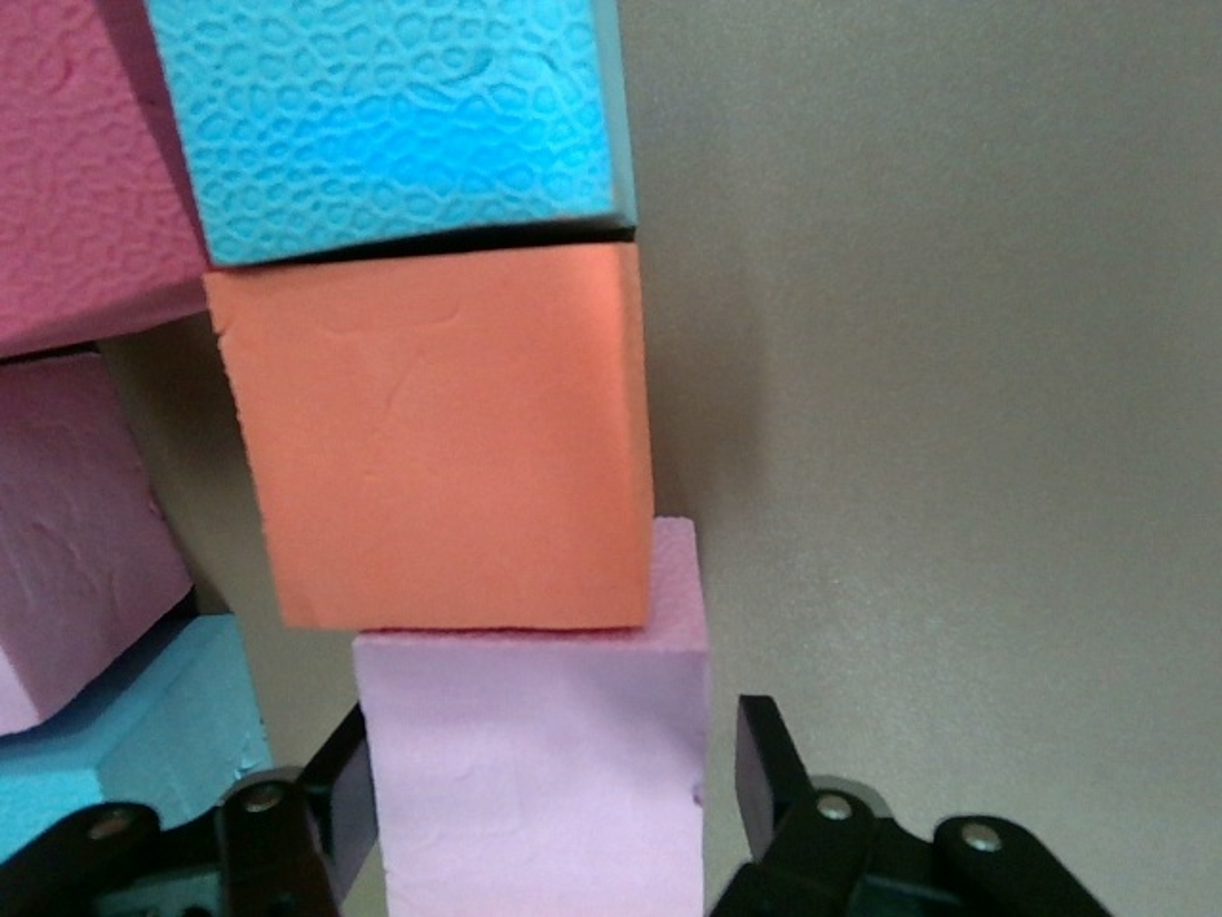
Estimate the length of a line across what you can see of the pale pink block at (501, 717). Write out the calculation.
True span ≈ 5.9 cm
Edge pixels: (365, 717), (707, 717)
Span in pixels = 707 - 365 = 342 px
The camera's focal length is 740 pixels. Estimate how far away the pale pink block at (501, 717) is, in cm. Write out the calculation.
Depth = focal length × true span / span in pixels = 740 × 5.9 / 342 = 12.8 cm
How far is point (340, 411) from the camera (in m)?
0.112
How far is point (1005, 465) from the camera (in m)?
0.166
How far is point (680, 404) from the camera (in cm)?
16.7
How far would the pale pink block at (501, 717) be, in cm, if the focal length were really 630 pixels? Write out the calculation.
Depth = focal length × true span / span in pixels = 630 × 5.9 / 342 = 10.9 cm
